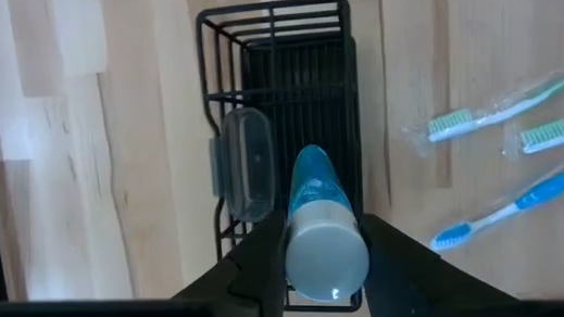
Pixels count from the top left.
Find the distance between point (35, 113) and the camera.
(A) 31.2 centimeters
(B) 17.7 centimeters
(A) 31.2 centimeters
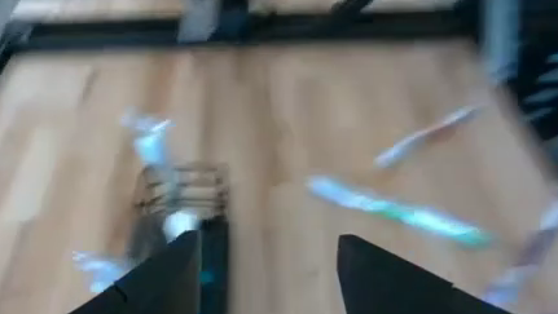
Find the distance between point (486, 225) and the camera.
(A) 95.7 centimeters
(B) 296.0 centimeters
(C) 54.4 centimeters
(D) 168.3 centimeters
(C) 54.4 centimeters
